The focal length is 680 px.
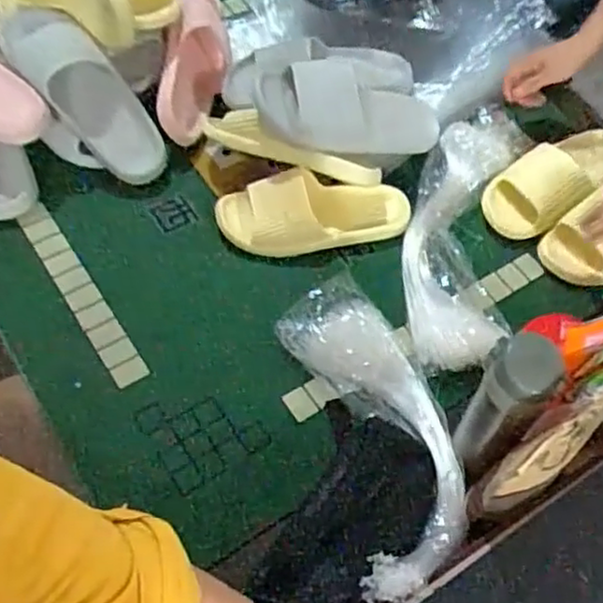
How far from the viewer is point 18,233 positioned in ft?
2.907

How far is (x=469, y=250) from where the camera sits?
0.927m

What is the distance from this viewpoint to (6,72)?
35.58 inches

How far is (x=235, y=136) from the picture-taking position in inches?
35.80

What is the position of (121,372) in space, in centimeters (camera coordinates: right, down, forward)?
(-21.0, 8.4, 80.6)

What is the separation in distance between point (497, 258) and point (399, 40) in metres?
0.364

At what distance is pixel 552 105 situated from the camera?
39.77 inches

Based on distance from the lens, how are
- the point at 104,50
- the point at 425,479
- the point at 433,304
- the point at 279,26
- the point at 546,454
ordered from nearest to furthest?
the point at 546,454
the point at 425,479
the point at 433,304
the point at 104,50
the point at 279,26

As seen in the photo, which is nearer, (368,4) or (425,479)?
(425,479)

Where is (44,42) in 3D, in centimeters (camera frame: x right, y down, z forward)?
(-31.8, -31.9, 90.4)

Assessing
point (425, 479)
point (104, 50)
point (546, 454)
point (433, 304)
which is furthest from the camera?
point (104, 50)

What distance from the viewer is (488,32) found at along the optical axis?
3.418 ft

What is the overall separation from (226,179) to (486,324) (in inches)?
16.99

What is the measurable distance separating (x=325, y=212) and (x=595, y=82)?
504 mm

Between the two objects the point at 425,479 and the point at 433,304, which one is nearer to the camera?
the point at 425,479

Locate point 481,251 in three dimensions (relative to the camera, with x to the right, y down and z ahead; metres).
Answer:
(0.248, -0.067, 0.930)

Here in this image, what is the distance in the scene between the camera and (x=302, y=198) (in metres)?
0.893

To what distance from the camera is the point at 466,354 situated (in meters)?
0.815

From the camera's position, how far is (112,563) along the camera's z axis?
1.217 feet

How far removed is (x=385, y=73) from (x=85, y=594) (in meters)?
0.825

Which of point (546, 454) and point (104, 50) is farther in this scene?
point (104, 50)

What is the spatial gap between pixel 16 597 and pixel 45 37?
0.748 metres

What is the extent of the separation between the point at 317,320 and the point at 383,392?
0.405 feet
